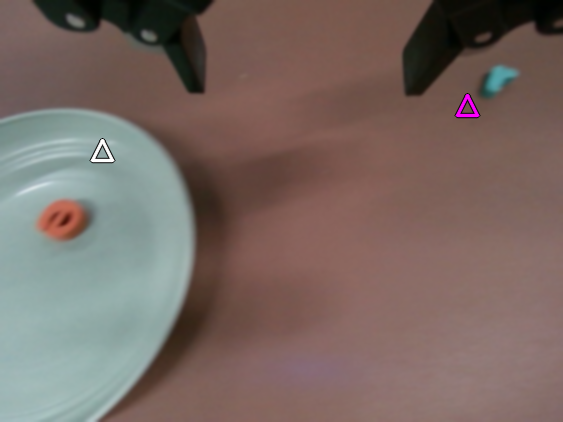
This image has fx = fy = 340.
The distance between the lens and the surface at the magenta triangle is 242 millimetres.
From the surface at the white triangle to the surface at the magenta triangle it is 257 millimetres.
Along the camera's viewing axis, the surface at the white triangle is 228 millimetres out.
